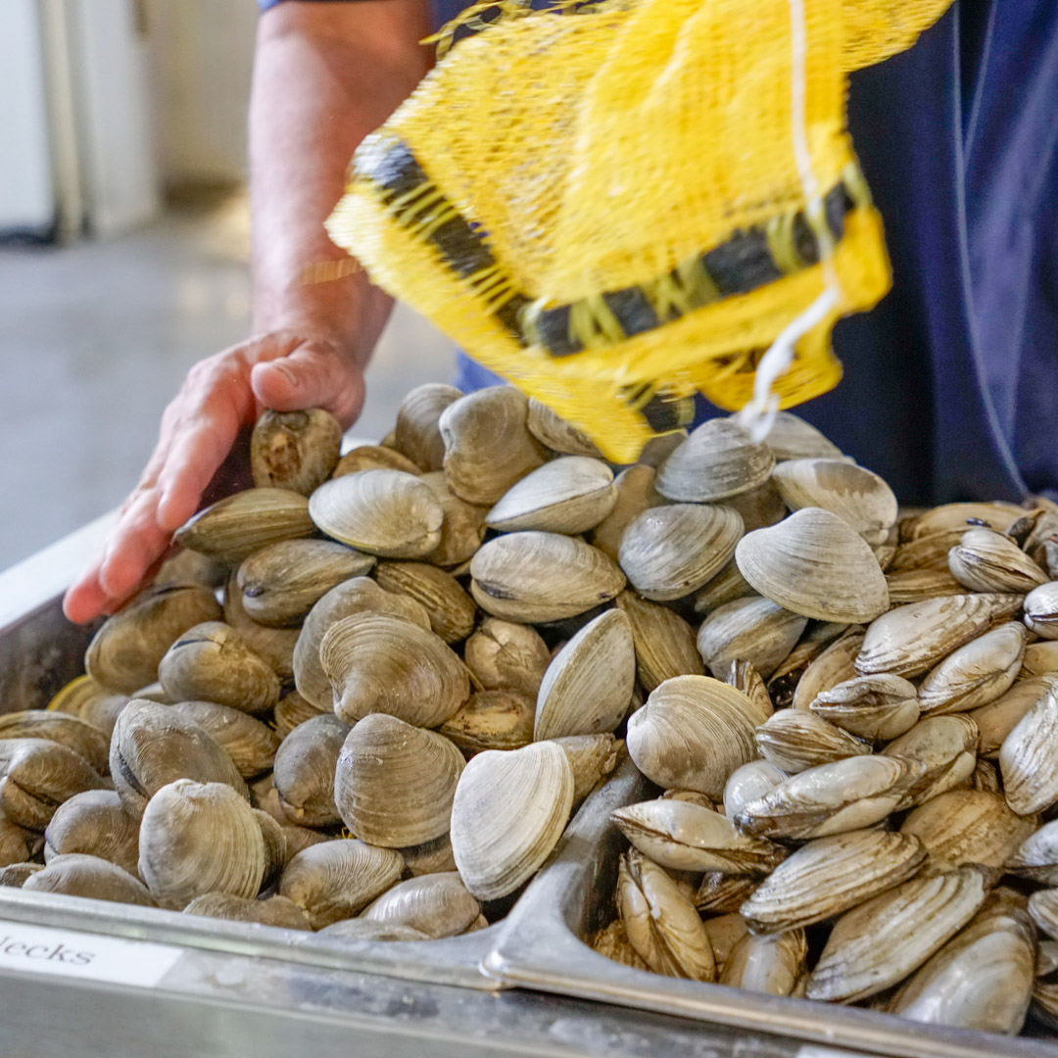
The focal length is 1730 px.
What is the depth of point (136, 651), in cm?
87.0
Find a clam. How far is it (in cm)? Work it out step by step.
Pixel: (831, 877)
Opposite edges: (744, 915), (920, 841)
Size in pixels = √((920 − 744)² + (915 − 841)²) = 191 px
Real size ≈ 7.2 cm
Depth = focal length × real size ÷ size in pixels = 1730 × 7.2 ÷ 191 = 65.2 cm
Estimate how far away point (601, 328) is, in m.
0.62
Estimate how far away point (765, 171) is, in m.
0.59
